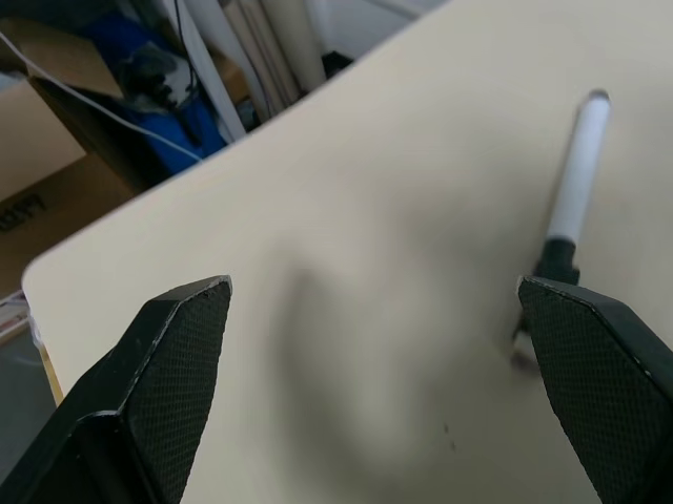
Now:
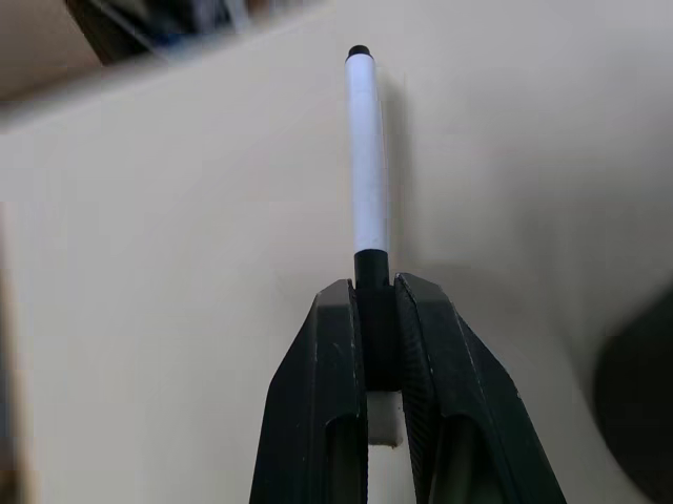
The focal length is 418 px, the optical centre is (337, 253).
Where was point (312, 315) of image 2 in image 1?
on the gripper
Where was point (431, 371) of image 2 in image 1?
on the gripper
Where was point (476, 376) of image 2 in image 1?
on the gripper
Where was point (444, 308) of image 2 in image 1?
on the gripper
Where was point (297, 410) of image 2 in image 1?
on the gripper
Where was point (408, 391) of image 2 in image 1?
on the gripper
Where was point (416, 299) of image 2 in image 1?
on the gripper
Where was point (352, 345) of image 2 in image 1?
on the gripper
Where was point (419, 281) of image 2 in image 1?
on the gripper
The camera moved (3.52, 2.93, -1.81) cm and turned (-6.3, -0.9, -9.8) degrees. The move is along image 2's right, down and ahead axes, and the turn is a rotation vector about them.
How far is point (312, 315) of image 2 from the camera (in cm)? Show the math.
In image 1: it moves with the camera, so can't triangulate
Estimated depth ≈ 7.8 cm
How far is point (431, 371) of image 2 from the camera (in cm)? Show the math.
In image 1: it moves with the camera, so can't triangulate
Estimated depth ≈ 6.5 cm
